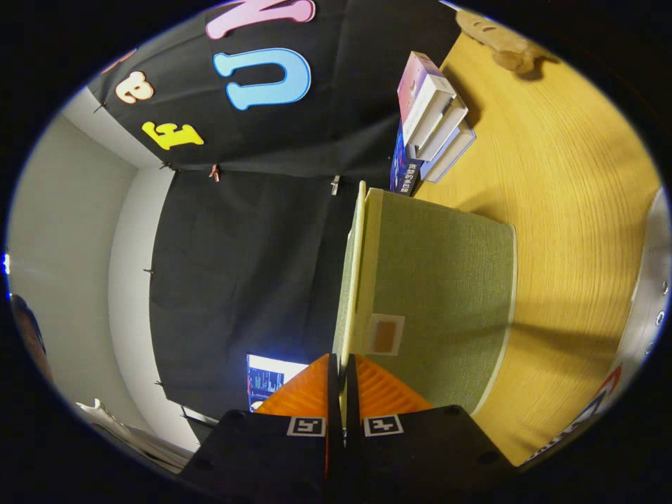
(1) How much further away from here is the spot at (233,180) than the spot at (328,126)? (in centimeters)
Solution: 42.2 cm.
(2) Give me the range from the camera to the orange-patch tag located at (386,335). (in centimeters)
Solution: 16.5 cm.
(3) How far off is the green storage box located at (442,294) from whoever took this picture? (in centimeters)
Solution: 17.5 cm.
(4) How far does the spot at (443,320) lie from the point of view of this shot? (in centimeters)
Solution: 17.2 cm.
